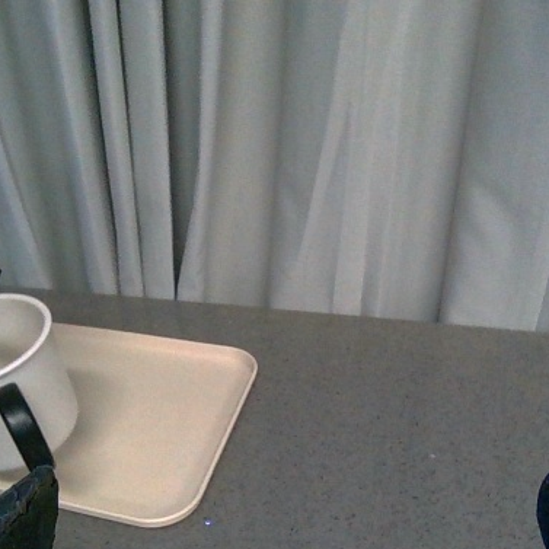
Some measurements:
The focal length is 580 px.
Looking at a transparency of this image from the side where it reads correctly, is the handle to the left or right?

Left.

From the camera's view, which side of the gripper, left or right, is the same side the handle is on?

Left.

